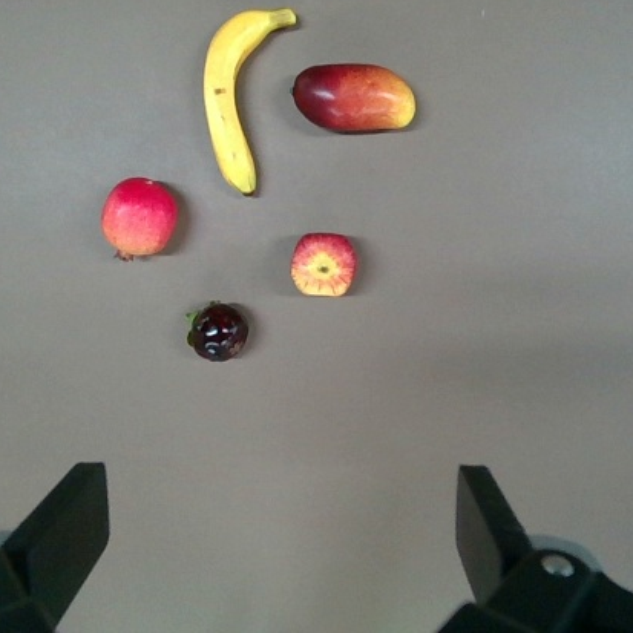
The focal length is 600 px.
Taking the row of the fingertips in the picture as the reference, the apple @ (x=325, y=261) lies above it.
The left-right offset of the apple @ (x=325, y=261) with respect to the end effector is 16 mm to the right.
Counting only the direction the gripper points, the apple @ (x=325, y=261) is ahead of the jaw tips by 422 mm.
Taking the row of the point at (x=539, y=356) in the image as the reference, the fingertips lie below it.
